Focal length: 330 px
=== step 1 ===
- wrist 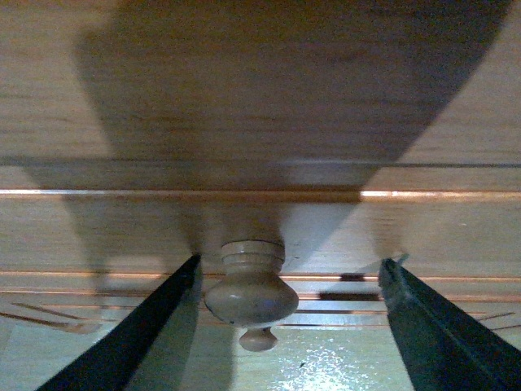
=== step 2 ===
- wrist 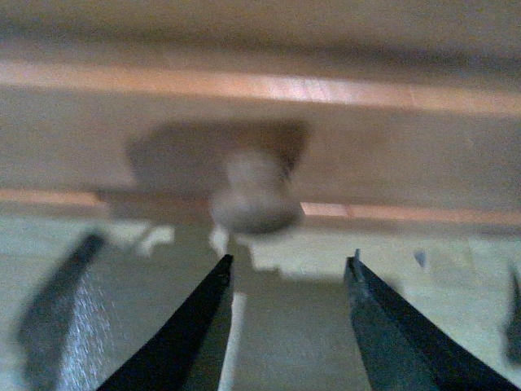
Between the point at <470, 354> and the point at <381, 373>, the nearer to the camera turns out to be the point at <470, 354>.
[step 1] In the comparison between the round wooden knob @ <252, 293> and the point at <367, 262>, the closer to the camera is the round wooden knob @ <252, 293>.
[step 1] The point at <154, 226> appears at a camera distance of 8 centimeters.
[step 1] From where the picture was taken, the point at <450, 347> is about 7 centimeters away.
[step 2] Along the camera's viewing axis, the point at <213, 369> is 9 centimeters out.
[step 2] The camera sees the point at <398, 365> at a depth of 7 centimeters.
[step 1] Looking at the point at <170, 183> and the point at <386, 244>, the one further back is the point at <386, 244>.
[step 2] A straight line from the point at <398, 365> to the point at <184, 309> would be 5 centimeters long.
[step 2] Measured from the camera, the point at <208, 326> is 7 centimeters away.
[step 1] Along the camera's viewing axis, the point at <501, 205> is 7 centimeters out.
